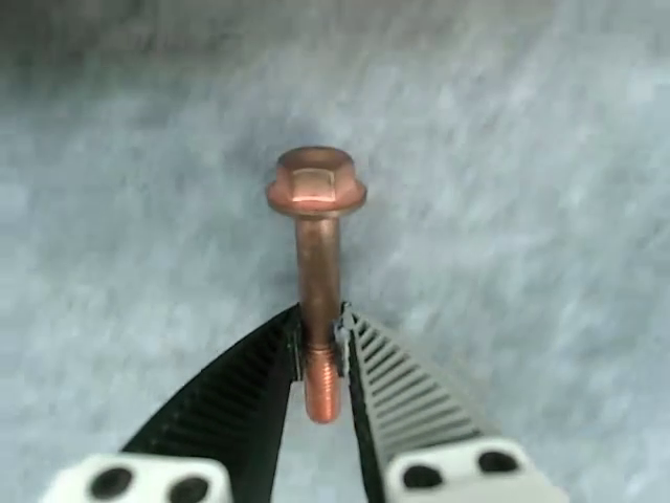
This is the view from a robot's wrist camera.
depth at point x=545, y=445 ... 15.8 cm.
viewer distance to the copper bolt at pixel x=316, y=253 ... 10.8 cm.
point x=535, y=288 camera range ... 12.5 cm.
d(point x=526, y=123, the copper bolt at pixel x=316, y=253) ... 5.4 cm.
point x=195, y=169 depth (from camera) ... 11.3 cm.
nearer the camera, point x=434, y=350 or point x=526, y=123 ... Point x=526, y=123.
